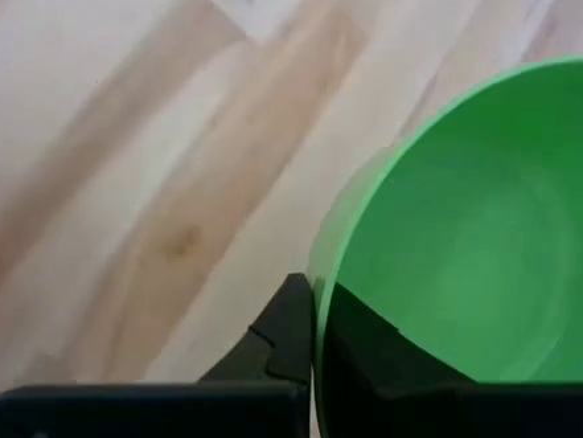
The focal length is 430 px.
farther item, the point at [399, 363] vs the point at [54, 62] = point at [54, 62]
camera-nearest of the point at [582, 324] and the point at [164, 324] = point at [582, 324]
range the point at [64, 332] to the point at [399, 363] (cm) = 16.7
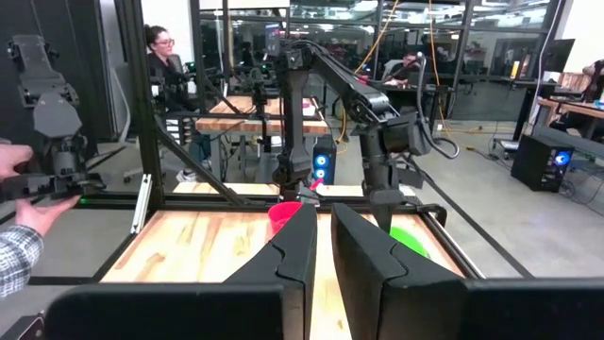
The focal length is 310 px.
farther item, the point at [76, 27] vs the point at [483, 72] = point at [483, 72]
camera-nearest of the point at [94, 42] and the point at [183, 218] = point at [183, 218]
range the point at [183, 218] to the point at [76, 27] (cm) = 324.1
